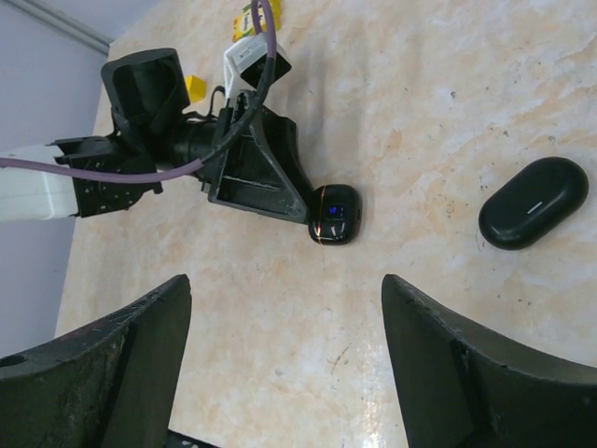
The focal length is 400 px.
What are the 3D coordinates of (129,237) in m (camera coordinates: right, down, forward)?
(-0.261, 0.021, 0.618)

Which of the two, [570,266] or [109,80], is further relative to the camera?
[109,80]

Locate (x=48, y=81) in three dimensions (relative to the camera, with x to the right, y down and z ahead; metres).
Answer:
(-0.517, -0.293, 0.824)

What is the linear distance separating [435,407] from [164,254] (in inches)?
19.51

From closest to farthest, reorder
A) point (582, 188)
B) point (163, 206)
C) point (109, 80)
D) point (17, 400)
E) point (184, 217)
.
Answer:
1. point (17, 400)
2. point (582, 188)
3. point (109, 80)
4. point (184, 217)
5. point (163, 206)

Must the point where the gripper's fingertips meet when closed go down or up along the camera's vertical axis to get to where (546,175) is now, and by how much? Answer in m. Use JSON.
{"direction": "up", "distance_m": 0.050}

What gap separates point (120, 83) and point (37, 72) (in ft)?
2.055

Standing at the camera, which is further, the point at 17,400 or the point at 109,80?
the point at 109,80

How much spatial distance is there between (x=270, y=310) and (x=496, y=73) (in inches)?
11.02

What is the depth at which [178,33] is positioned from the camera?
67.3 centimetres

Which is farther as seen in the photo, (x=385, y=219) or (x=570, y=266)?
(x=385, y=219)

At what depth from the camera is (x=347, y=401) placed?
318 mm

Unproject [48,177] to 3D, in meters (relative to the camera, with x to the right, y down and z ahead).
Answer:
(-0.210, -0.039, 0.334)

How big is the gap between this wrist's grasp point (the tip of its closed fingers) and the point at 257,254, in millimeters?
277

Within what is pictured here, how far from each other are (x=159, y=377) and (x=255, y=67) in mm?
316

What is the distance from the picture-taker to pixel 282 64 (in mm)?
383

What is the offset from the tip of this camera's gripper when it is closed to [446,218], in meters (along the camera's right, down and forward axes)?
(0.114, -0.025, 0.151)

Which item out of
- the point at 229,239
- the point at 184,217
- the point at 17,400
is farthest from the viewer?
the point at 184,217

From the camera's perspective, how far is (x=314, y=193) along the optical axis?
0.358 meters

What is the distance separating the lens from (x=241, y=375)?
0.399m

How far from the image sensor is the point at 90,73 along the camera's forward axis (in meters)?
0.895

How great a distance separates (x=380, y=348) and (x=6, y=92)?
845 mm

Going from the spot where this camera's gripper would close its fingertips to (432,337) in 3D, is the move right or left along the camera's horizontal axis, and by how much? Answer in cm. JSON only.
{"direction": "right", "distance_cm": 3.6}

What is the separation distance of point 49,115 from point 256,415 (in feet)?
2.498

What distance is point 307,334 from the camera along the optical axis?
358 millimetres

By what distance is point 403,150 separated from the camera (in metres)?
0.337

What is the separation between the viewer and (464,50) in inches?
12.68
